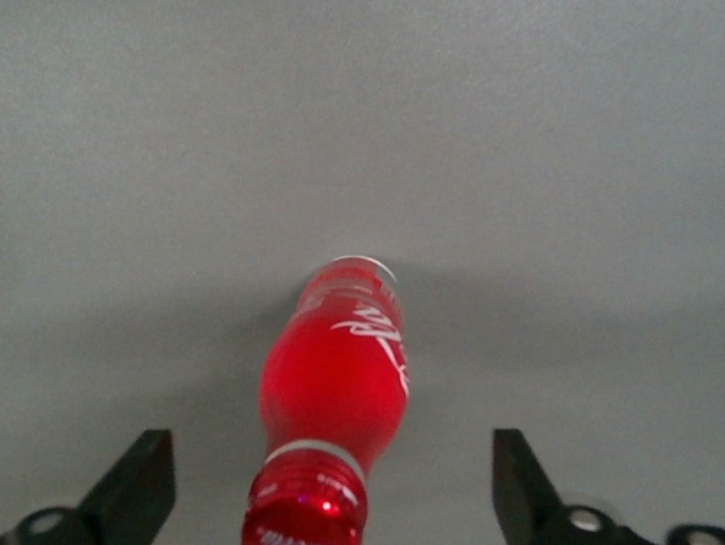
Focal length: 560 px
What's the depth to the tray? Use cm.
tray not found

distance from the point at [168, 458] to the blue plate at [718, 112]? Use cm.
not in frame

How far does the camera sit from the bottle? Use cm.
16

